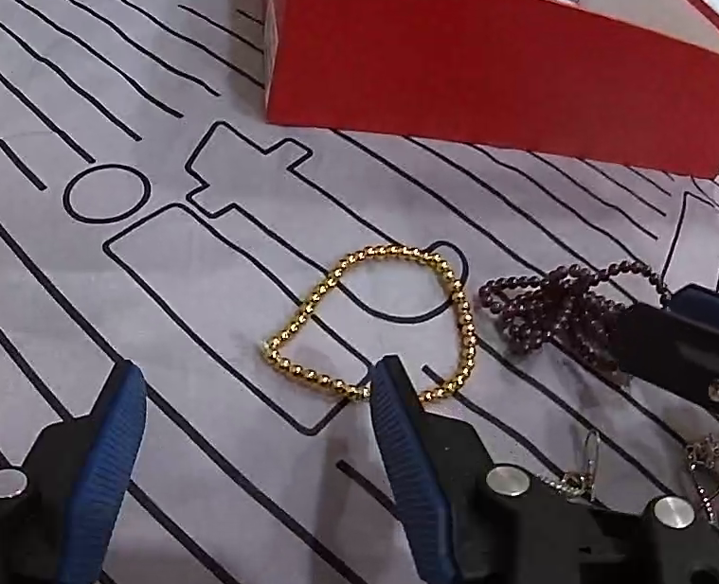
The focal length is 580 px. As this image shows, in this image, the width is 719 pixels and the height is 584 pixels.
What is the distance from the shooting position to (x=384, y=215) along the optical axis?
0.183 meters

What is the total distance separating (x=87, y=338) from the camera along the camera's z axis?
5.19 inches

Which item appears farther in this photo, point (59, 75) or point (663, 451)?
point (59, 75)

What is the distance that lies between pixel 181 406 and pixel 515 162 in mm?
153

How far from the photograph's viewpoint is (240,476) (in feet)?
0.411

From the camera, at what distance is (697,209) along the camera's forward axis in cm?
23.4

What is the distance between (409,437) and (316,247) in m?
0.082

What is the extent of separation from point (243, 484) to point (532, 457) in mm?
75

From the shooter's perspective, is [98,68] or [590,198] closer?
[98,68]

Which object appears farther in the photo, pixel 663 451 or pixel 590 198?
pixel 590 198

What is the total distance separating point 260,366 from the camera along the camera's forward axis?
0.142 metres

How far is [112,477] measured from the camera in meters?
0.091

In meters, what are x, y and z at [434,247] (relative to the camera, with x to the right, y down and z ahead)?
(0.023, -0.013, 0.179)

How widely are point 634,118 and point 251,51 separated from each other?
0.531 feet

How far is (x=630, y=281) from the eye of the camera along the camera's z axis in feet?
0.639

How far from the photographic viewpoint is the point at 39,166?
15.8cm

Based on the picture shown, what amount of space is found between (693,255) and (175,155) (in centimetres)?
20.5

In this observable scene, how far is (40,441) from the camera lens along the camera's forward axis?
86 millimetres

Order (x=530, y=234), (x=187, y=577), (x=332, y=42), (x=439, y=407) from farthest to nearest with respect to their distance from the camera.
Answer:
(x=530, y=234) > (x=332, y=42) > (x=439, y=407) > (x=187, y=577)

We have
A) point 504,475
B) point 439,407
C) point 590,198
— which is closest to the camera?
point 504,475

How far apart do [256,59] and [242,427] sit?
152 millimetres

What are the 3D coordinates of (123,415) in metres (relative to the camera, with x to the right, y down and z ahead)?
(-0.043, 0.024, 0.101)

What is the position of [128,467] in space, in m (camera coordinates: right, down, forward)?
(-0.042, 0.034, 0.101)
